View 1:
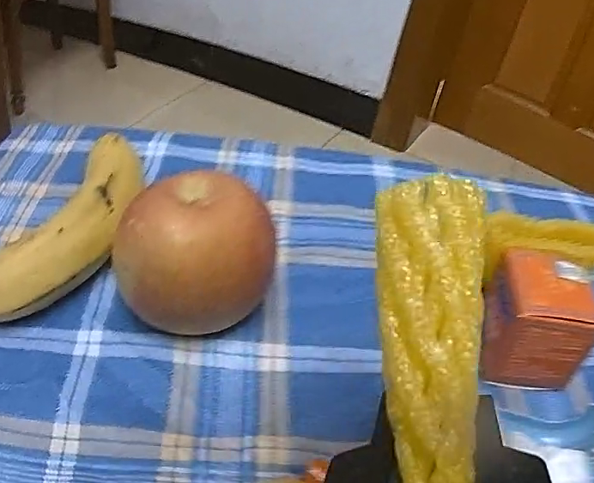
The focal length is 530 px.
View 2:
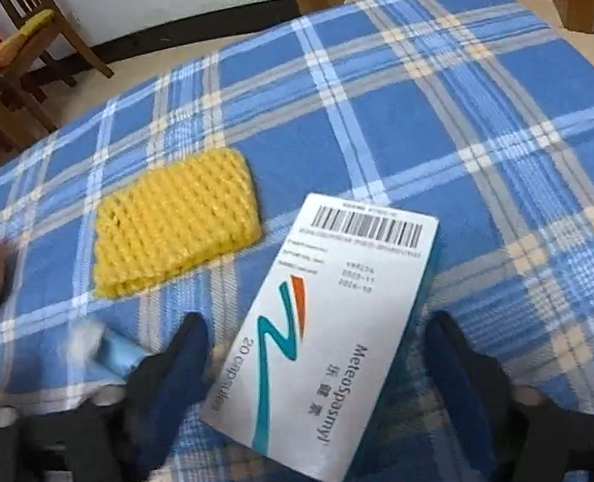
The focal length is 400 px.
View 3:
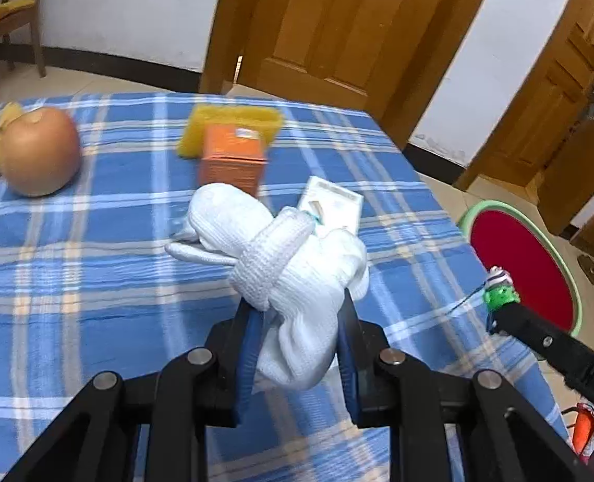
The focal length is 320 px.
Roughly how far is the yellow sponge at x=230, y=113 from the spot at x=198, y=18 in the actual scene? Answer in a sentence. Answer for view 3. The straight-line distance between the yellow sponge at x=230, y=113 and the spot at x=198, y=18 is 47.2in.
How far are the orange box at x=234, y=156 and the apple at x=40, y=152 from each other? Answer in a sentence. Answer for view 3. Measured in 3D, the distance from the orange box at x=234, y=156 to the apple at x=40, y=152 is 5.6in.
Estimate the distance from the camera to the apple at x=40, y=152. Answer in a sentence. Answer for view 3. The apple at x=40, y=152 lies at roughly 6.4in from the camera.
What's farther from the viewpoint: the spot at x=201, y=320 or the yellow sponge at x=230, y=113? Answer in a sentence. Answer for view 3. Comparing how far the spot at x=201, y=320 and the yellow sponge at x=230, y=113 are from the camera, the farther is the yellow sponge at x=230, y=113.
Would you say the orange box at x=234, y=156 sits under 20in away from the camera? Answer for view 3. Yes.
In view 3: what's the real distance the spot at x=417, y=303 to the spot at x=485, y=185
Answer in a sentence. distance from the spot at x=417, y=303 to the spot at x=485, y=185 is roughly 70.8in
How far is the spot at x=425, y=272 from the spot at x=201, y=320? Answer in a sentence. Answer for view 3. The spot at x=201, y=320 lies at a distance from the spot at x=425, y=272 of about 7.5in.
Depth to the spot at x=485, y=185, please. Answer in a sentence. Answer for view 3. The distance between the lens and the spot at x=485, y=185 is 65.6in.
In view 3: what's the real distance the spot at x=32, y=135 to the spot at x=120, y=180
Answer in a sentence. Measured point to point, the spot at x=32, y=135 and the spot at x=120, y=180 are 3.4in apart.
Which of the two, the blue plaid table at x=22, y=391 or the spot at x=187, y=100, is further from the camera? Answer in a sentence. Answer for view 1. Of the blue plaid table at x=22, y=391 and the spot at x=187, y=100, the more distant from the viewpoint is the spot at x=187, y=100.
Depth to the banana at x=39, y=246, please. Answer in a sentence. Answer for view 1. Along the camera's viewing axis, the banana at x=39, y=246 is 8.6in out.
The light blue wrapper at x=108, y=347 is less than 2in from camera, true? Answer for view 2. No.
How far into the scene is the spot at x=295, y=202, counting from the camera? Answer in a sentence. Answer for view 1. Measured from the camera, the spot at x=295, y=202 is 12.3in away.
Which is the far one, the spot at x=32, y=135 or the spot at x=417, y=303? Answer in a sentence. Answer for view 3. Out of the spot at x=32, y=135 and the spot at x=417, y=303, the one further from the camera is the spot at x=417, y=303.
